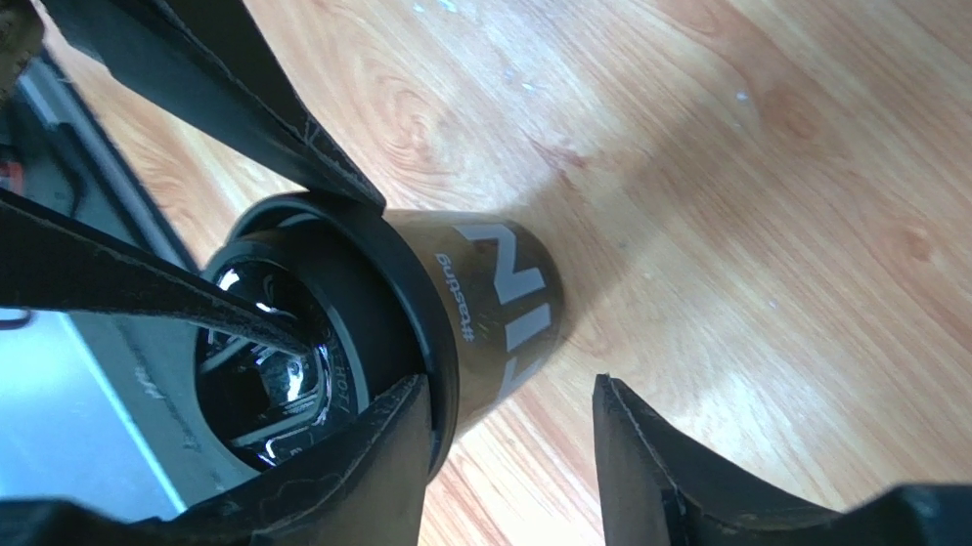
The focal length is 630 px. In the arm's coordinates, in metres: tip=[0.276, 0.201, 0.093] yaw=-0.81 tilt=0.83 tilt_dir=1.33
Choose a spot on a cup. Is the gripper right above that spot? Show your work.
Cup: pixel (505, 298)
Going straight down, the gripper lands at: (636, 322)
Gap right in the picture ≈ -0.021 m
Gap up in the picture ≈ 0.016 m
Picture right, in the arm's axes = (cos(yaw), sin(yaw)) = (cos(-0.81), sin(-0.81)) = (0.689, -0.724)
Picture up, in the arm's axes = (-sin(yaw), cos(yaw)) = (0.724, 0.689)
Move = gap right × picture right + gap up × picture up = -0.021 × (0.689, -0.724) + 0.016 × (0.724, 0.689) = (-0.003, 0.026) m
New position = tip + move = (0.276, 0.201) + (-0.003, 0.026) = (0.273, 0.227) m
Length of the move = √((-0.003)² + 0.026²) = 0.026 m
Lined up (within 0.02 m)? 0.026 ≥ 0.02, so no
